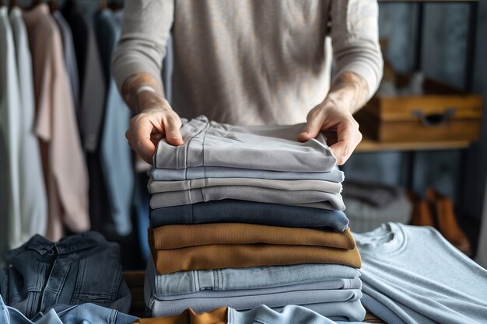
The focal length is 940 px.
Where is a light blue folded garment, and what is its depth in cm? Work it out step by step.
Pixel: (246, 277)
Edge pixels: (151, 283), (359, 273)
Size in the image = sqrt((359 - 151)^2 + (283 - 273)^2) = 208 px
Physical size: about 31.3 cm
Depth = focal length * physical size / size in the image = 940 * 31.3 / 208 = 141.5 cm
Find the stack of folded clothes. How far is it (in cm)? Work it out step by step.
Pixel: (250, 224)
Edge pixels: (148, 183), (359, 267)
Size in the image = sqrt((359 - 148)^2 + (267 - 183)^2) = 227 px
Physical size: about 34.0 cm
Depth = focal length * physical size / size in the image = 940 * 34.0 / 227 = 140.8 cm
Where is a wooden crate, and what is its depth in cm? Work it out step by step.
Pixel: (422, 116)
Edge pixels: (357, 119), (480, 111)
Size in the image = sqrt((480 - 357)^2 + (119 - 111)^2) = 123 px
Physical size: about 36.8 cm
Depth = focal length * physical size / size in the image = 940 * 36.8 / 123 = 281.2 cm
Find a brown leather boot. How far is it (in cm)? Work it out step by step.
Pixel: (447, 220)
Edge pixels: (430, 189), (467, 255)
Size in the image = sqrt((467 - 430)^2 + (255 - 189)^2) = 76 px
Physical size: about 23.5 cm
Depth = focal length * physical size / size in the image = 940 * 23.5 / 76 = 290.7 cm
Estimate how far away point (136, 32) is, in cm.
180.3
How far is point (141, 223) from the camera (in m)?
2.84
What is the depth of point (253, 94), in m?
1.91
